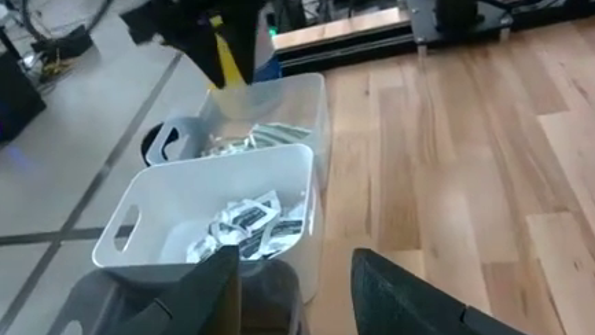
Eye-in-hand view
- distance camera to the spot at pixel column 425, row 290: 0.08m.
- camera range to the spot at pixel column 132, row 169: 2.32m.
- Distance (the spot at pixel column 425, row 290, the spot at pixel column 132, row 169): 2.41m.
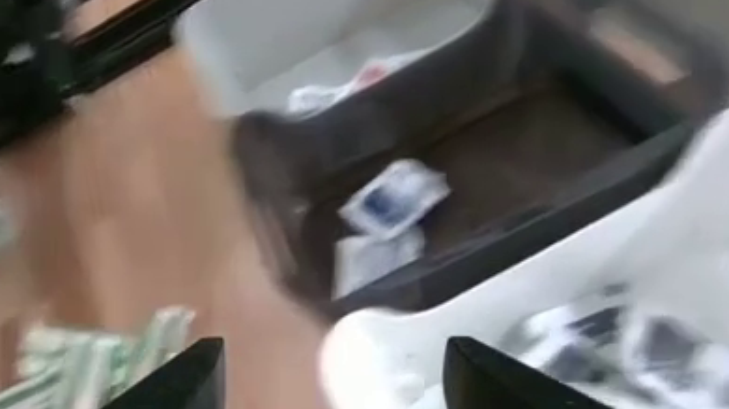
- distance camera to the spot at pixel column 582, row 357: 0.25m.
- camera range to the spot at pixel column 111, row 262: 0.40m.
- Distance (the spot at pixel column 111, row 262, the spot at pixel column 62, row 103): 0.22m.
